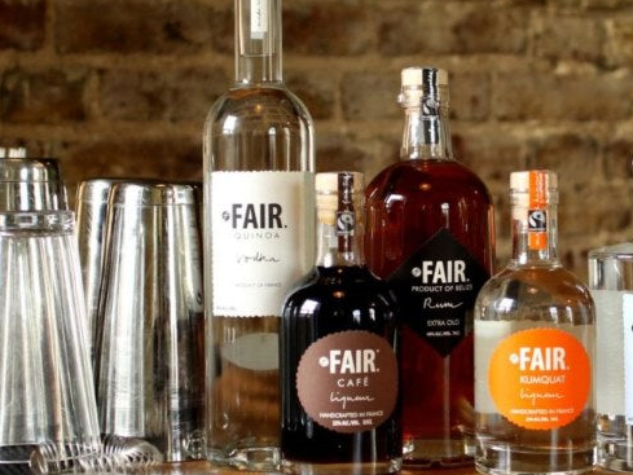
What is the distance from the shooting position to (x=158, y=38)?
1.81 m

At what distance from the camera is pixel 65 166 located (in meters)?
1.77

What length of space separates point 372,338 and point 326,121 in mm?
1049

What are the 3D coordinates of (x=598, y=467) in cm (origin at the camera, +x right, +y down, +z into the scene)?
(20, 17, 97)

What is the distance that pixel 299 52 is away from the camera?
6.23 ft

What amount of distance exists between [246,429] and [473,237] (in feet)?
0.70

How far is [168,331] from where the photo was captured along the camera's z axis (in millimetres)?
1001

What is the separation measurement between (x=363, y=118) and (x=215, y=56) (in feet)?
0.77

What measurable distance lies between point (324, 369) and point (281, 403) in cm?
5

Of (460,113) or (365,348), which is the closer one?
(365,348)

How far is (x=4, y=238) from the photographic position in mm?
957

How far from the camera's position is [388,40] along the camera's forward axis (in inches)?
76.6

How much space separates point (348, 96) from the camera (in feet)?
6.32

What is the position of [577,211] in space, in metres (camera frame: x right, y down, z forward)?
(0.40, -0.04, 2.07)

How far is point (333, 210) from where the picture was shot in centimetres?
91

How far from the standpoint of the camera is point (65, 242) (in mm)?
963

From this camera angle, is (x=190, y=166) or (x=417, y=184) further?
(x=190, y=166)

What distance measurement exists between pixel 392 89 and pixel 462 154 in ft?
0.49

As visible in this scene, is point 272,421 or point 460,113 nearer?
point 272,421

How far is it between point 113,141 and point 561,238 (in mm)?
710

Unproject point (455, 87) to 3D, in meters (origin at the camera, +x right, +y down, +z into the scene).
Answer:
(0.20, -0.22, 1.99)
